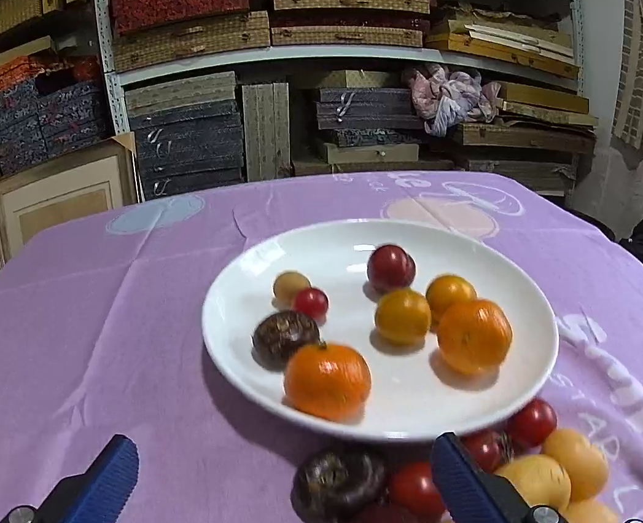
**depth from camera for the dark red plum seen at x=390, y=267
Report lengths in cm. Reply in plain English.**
The z-distance from the camera to the dark red plum seen at x=390, y=267 is 29.3 centimetres.

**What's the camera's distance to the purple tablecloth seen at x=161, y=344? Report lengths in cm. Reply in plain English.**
The camera sees the purple tablecloth seen at x=161, y=344 at a depth of 27.5 centimetres.

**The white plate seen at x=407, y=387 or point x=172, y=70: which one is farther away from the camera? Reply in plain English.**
Measured from the camera, the farther of the white plate seen at x=407, y=387 and point x=172, y=70 is point x=172, y=70.

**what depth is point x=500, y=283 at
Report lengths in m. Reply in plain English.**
The distance from the camera to point x=500, y=283 is 0.302 metres.

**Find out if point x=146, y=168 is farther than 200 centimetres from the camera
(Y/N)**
N

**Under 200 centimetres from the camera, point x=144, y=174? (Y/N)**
Y

